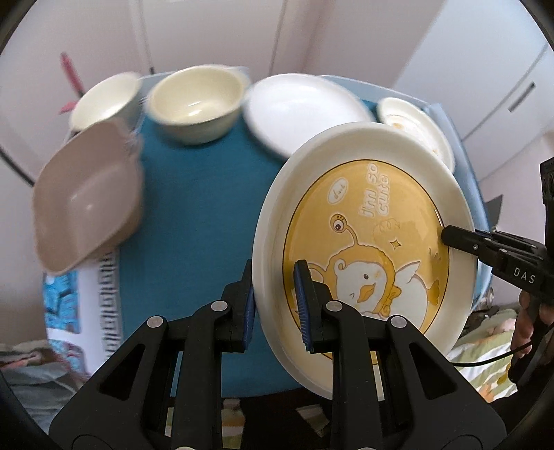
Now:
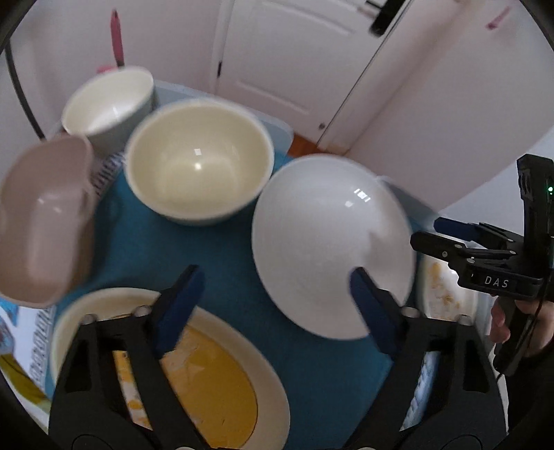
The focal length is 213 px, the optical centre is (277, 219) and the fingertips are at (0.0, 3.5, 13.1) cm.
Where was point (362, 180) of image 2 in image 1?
[310, 81]
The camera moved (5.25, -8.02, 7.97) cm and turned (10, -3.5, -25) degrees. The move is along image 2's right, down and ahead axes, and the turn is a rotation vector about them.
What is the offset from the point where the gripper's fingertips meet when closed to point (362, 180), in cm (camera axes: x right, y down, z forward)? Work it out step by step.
Same point in image 1: (310, 81)
Lens distortion: too large to triangulate
Depth by eye ≈ 24.7 cm
Right of the camera ≈ 10.4 cm
Down from the camera ≈ -4.8 cm
Offset = (right, down, depth) - fingertips = (10.4, -4.8, 24.7) - (0.0, 3.5, 13.1) = (10.4, -8.3, 11.6) cm
If I closed now, would that point be between the fingertips? no
